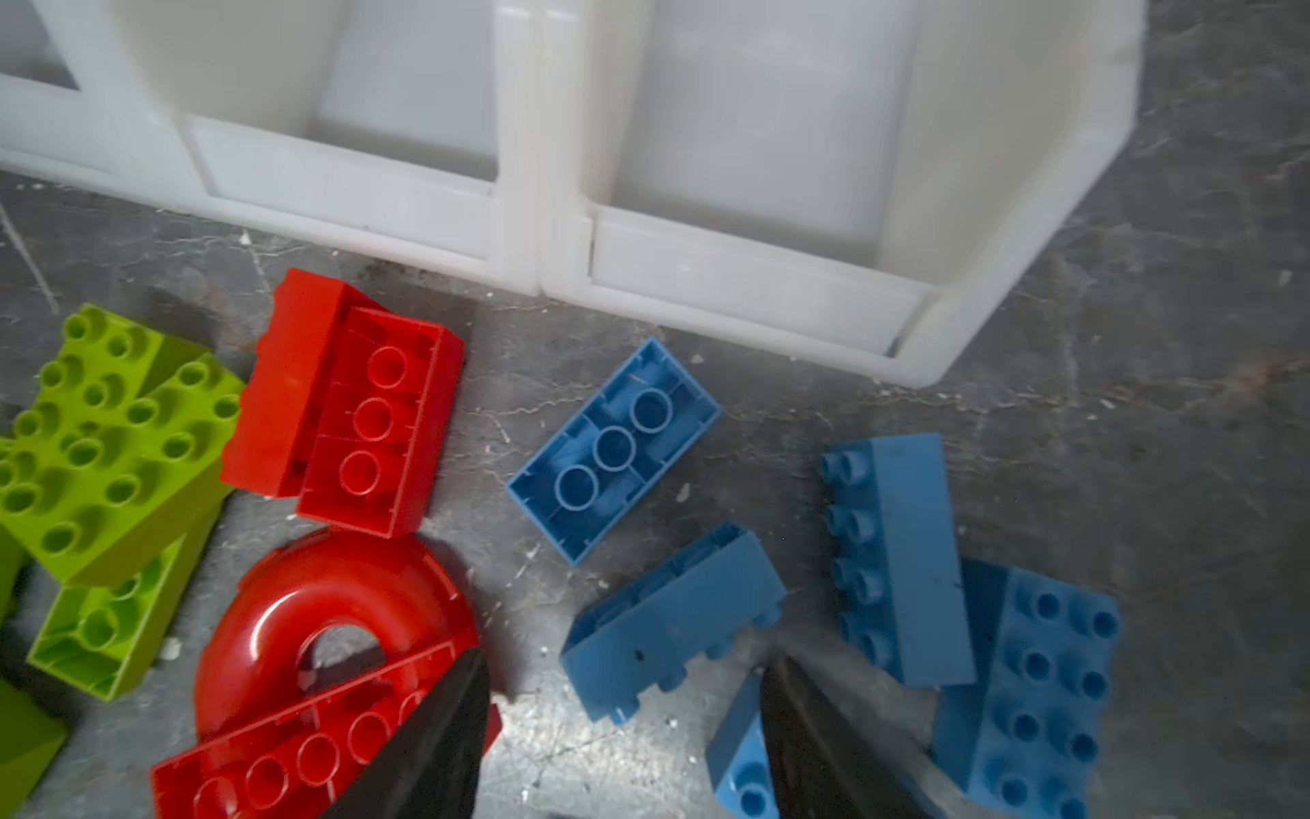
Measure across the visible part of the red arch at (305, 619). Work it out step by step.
Actual span ~ 8.0 cm
Endpoints: (202, 656), (445, 571)
Apparent span = sqrt((445 - 202)**2 + (656 - 571)**2) = 257 px
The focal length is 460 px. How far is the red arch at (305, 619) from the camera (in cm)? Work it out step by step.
Distance = focal length * actual span / apparent span = 460 * 8.0 / 257 = 14.3 cm
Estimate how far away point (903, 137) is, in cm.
16.8
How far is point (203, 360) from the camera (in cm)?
15.1
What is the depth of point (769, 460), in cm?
16.2
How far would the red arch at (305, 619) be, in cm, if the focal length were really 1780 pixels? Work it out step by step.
Distance = focal length * actual span / apparent span = 1780 * 8.0 / 257 = 55.4 cm
